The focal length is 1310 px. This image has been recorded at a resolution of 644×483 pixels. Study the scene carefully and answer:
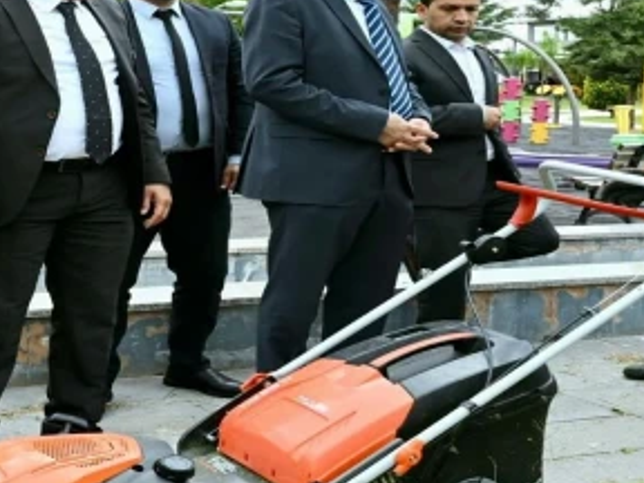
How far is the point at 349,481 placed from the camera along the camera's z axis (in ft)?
9.27

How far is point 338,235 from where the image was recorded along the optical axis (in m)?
4.12

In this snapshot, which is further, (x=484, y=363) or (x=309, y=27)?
(x=309, y=27)

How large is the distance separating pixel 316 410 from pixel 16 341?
53.0 inches

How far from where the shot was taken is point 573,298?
241 inches

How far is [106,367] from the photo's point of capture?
430 centimetres

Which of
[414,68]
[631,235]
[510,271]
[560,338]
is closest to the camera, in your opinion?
[560,338]

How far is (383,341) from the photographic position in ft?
11.0

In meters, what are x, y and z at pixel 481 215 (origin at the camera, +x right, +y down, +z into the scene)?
(0.63, -0.10, 5.16)

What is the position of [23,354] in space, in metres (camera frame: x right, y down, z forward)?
(-1.16, 0.44, 5.28)

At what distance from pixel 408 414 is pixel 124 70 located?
5.32 feet

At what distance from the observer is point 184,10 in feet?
17.1

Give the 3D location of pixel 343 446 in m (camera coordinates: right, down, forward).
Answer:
(0.05, 0.45, 2.91)

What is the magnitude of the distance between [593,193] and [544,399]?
91 cm

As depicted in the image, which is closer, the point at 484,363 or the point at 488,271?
the point at 484,363

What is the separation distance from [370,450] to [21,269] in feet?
4.87

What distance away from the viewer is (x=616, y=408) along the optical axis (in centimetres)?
506

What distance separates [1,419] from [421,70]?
202 centimetres

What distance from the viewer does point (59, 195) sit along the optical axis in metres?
3.95

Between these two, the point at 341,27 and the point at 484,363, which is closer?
the point at 484,363

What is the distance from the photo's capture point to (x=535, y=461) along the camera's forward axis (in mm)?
3253

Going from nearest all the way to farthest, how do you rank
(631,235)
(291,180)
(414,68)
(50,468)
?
(50,468), (291,180), (414,68), (631,235)

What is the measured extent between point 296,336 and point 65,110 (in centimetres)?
100
